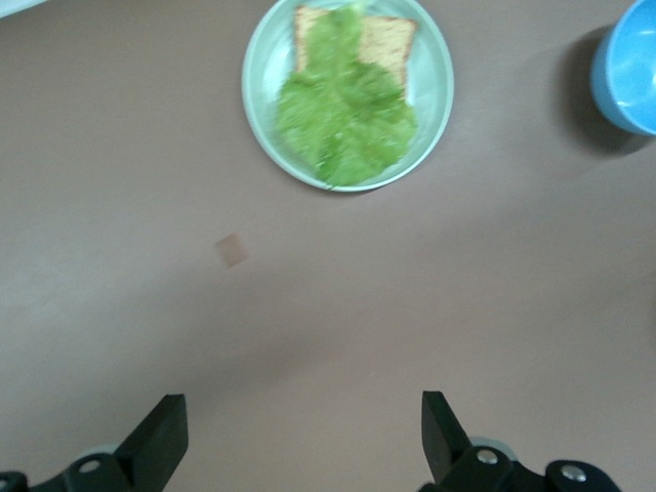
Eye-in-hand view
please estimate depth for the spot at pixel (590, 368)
Roughly 45.0 cm.
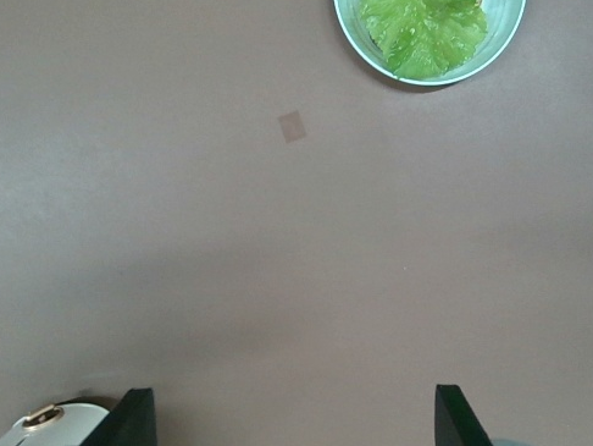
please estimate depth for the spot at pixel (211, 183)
Roughly 52.6 cm.
